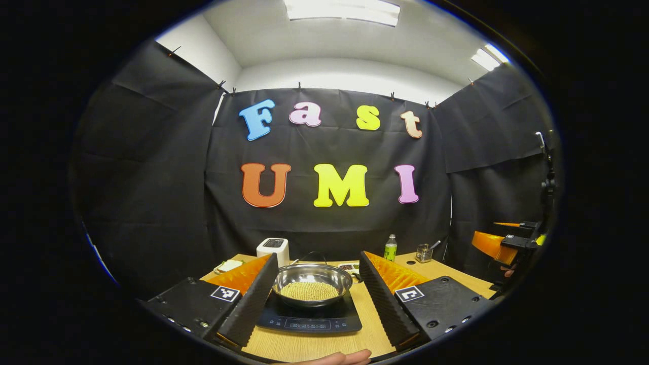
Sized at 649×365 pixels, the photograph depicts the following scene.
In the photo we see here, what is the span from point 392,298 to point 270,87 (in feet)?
4.812

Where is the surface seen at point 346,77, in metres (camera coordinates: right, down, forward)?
(0.195, -1.089, 1.128)

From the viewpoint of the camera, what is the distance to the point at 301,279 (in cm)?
51.4

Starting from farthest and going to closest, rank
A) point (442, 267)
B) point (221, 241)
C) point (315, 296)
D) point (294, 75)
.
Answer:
point (294, 75)
point (221, 241)
point (442, 267)
point (315, 296)

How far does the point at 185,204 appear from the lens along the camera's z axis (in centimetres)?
69.0

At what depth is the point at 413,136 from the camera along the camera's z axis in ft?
3.404

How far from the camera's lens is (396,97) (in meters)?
1.133

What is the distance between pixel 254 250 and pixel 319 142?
87.8 cm

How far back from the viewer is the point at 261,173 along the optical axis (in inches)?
37.05

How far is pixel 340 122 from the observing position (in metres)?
1.034

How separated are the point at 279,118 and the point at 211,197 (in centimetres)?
75.9

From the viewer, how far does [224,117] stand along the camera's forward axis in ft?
3.122

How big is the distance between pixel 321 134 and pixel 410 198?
76.9cm

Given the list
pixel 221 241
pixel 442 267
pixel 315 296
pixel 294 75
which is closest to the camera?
pixel 315 296

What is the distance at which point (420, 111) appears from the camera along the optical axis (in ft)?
3.541

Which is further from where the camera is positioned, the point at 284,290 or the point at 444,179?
the point at 444,179

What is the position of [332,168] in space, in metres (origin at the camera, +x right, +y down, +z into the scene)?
(0.048, -0.119, 0.993)

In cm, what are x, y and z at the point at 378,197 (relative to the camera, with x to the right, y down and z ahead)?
(34.0, 8.5, 98.0)

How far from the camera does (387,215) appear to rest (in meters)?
0.959

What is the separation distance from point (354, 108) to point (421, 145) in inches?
23.36

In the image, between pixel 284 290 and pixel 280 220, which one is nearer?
pixel 284 290

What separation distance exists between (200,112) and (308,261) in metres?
1.306
